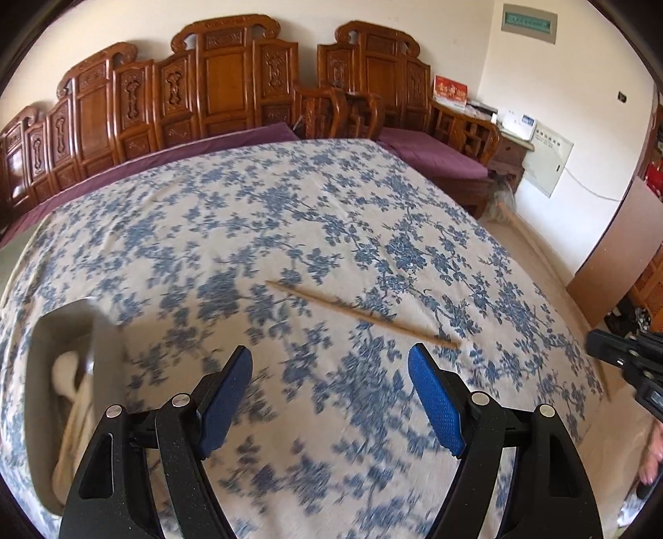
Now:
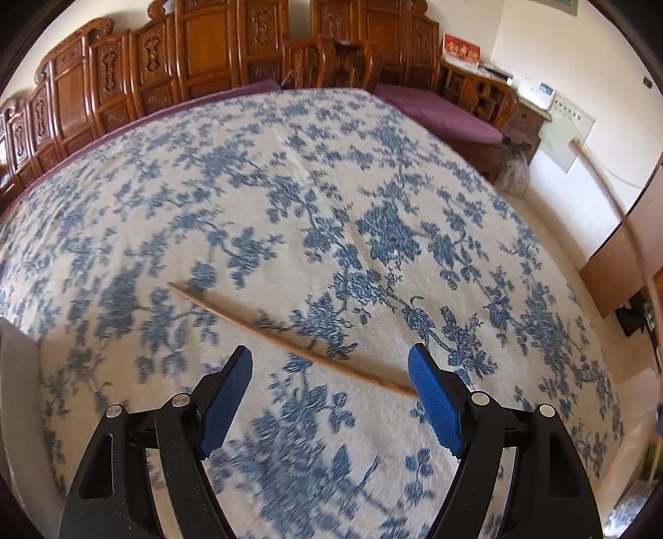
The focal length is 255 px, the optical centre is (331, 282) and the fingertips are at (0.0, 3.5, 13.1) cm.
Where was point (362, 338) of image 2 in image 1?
[399, 310]
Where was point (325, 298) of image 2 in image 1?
[374, 290]
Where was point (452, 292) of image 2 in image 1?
[448, 287]
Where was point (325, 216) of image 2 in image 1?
[365, 242]
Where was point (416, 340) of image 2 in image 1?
[429, 313]
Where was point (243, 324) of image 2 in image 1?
[327, 304]
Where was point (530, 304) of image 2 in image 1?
[502, 295]
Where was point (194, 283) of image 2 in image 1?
[286, 281]
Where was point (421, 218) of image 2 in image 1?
[425, 243]
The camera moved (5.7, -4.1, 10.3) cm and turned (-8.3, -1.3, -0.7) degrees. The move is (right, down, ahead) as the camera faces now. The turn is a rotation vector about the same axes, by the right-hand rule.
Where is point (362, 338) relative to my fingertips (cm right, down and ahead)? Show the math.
In image 1: (399, 310)
Lens distortion: small
With the camera's turn undone = (399, 310) rotated by (8.3, 1.3, 0.7) degrees = (405, 274)
Shift in y = 274 - 338 = -64 px
Pixels from centre = 274 - 282 = -8 px
Depth = (focal length × move down - pixels from centre × move ahead) / shift = (255 × (-4.1) - (-8) × 10.3) / (-64) = (-1045.5 - (-82.4)) / (-64) = -963.1 / (-64) = 15.0 cm
Right of the camera = (x - centre x) × depth / focal length = (362 - 331) × 15.0 / 255 = 1.8 cm
Down from the camera = (y - centre y) × depth / focal length = (338 - 282) × 15.0 / 255 = 3.3 cm
Offset = (right, down, depth) - fingertips = (1.8, 3.3, 15.0) - (0.0, 3.5, 13.1) = (1.8, -0.2, 1.9) cm
Would closing now pinch that exact spot? no
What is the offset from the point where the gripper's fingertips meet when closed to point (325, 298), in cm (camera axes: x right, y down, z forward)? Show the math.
In image 1: (374, 290)
Lens distortion: small
With the camera's turn undone = (374, 290) rotated by (8.3, 1.3, 0.7) degrees = (380, 253)
Shift in x = 380 - 325 = 55 px
Pixels from centre = 380 - 331 = 49 px
Depth = (focal length × move right - pixels from centre × move ahead) / shift = (255 × 5.7 - 49 × 10.3) / 55 = (1453.5 - 504.7) / 55 = 948.8 / 55 = 17.3 cm
Right of the camera = (x - centre x) × depth / focal length = (325 - 331) × 17.3 / 255 = -0.4 cm
Down from the camera = (y - centre y) × depth / focal length = (298 - 282) × 17.3 / 255 = 1.1 cm
Offset = (right, down, depth) - fingertips = (-0.4, 1.1, 17.3) - (0.0, 3.5, 13.1) = (-0.4, -2.4, 4.2) cm
Would closing now pinch that exact spot? no
